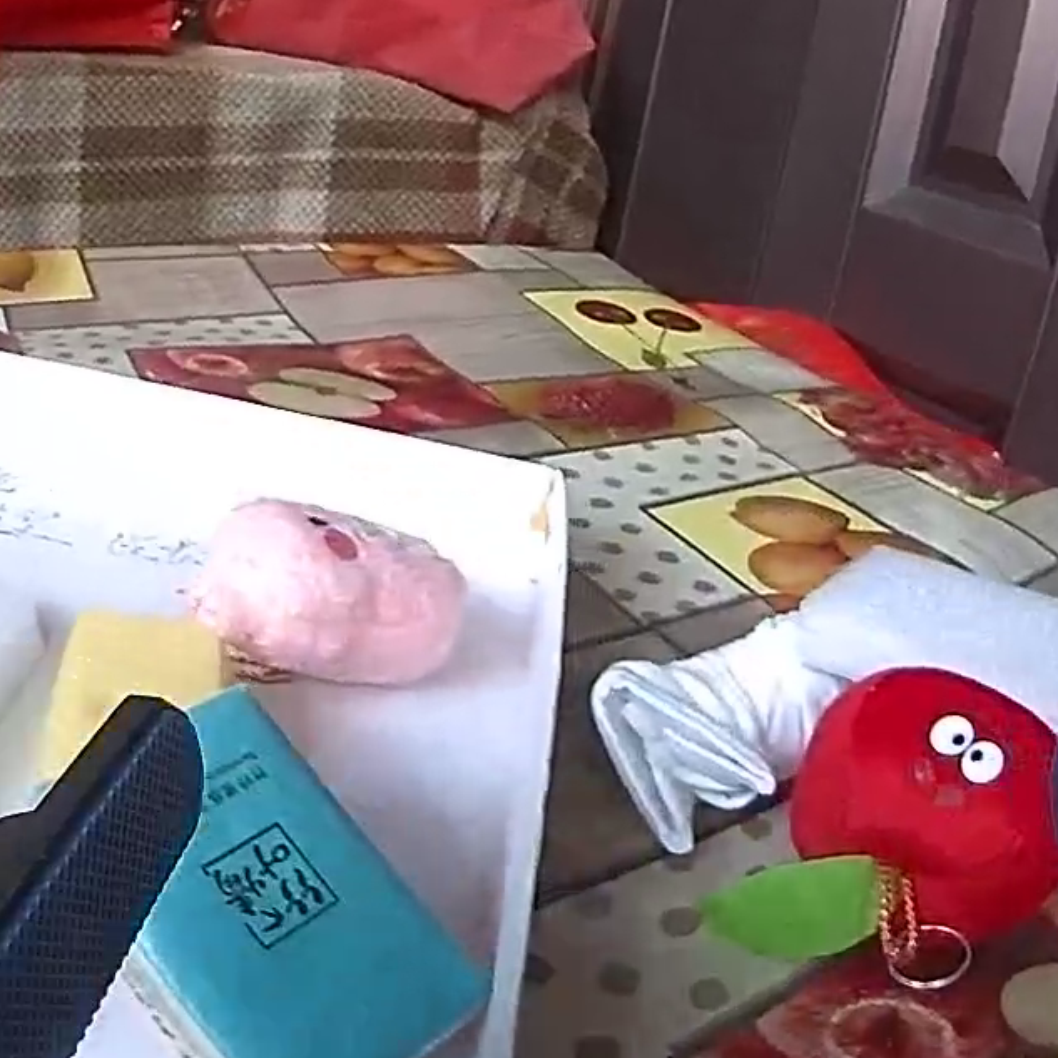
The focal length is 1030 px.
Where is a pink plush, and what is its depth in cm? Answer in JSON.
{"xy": [331, 589], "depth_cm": 23.6}
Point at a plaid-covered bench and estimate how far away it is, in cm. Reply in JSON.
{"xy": [139, 162], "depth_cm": 67.9}
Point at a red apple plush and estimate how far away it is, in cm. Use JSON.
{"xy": [925, 806], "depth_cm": 19.5}
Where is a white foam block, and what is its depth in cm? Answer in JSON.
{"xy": [975, 630], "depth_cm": 24.5}
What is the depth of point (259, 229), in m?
0.749
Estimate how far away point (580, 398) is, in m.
0.519
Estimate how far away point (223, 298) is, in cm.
55.6
